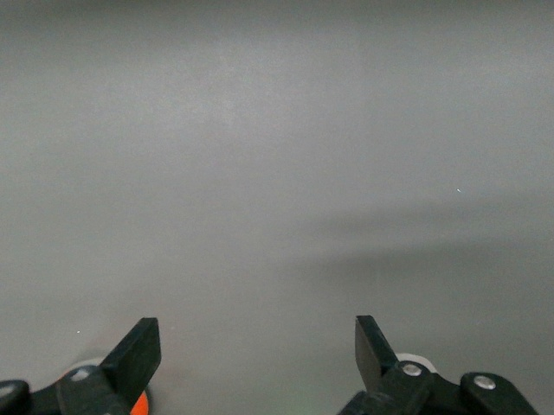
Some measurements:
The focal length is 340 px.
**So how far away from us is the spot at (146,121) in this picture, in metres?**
0.544 m

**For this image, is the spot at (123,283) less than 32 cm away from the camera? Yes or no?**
no

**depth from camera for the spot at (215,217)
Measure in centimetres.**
56.9 cm

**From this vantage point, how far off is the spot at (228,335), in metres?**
0.610 m

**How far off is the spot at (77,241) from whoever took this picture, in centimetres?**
59.4 cm

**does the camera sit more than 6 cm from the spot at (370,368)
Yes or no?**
yes

